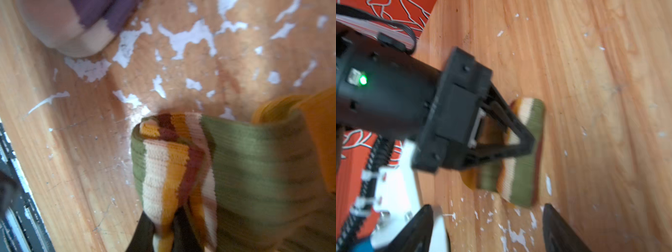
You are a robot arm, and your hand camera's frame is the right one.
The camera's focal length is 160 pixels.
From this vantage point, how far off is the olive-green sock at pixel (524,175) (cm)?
Approximately 16.3 centimetres
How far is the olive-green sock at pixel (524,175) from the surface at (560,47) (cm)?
Approximately 12.1 centimetres
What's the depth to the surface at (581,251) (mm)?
Approximately 68 millimetres
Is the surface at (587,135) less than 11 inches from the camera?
Yep
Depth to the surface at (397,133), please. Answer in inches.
Approximately 4.0 inches
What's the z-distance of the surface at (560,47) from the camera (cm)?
Approximately 16.3 centimetres
